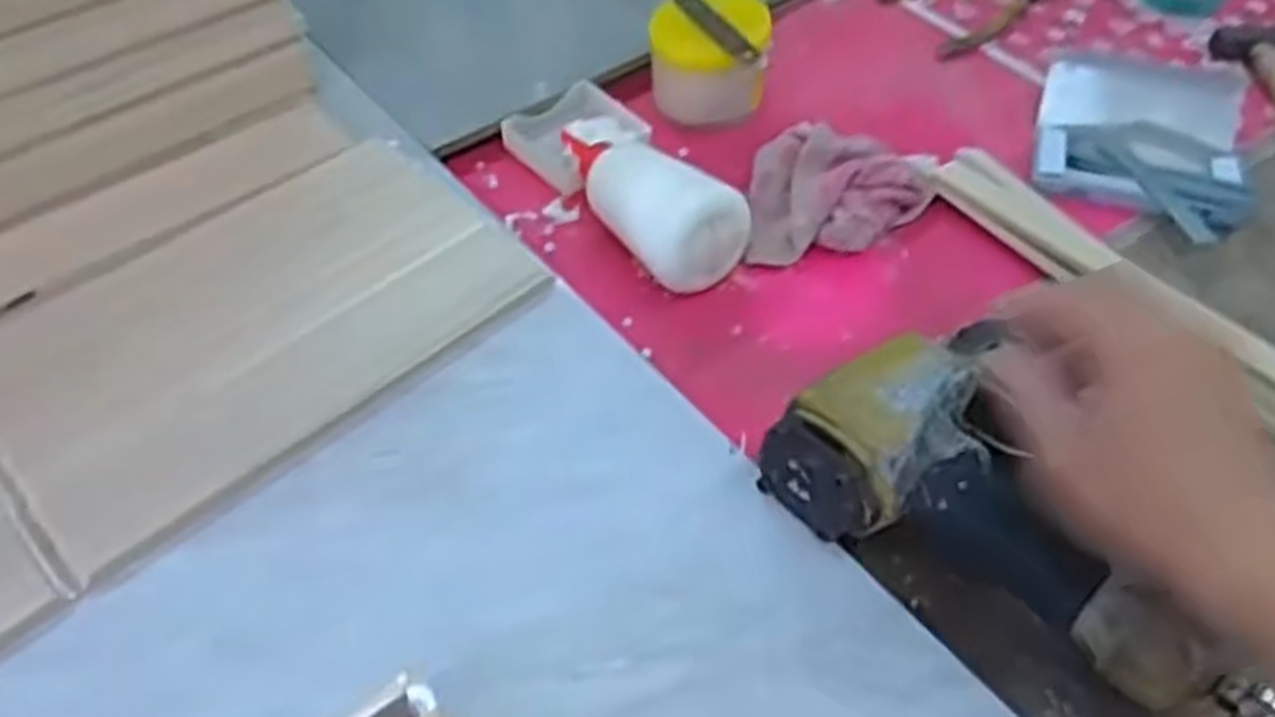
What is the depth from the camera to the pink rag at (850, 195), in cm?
61.3
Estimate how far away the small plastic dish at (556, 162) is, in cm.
67.0
